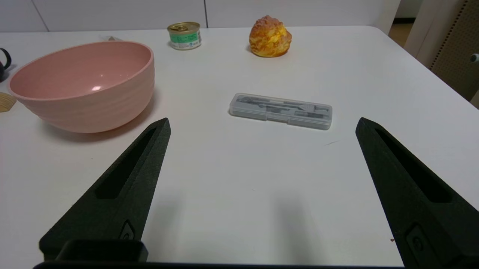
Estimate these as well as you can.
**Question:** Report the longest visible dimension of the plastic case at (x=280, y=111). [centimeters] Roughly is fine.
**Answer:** 13 cm

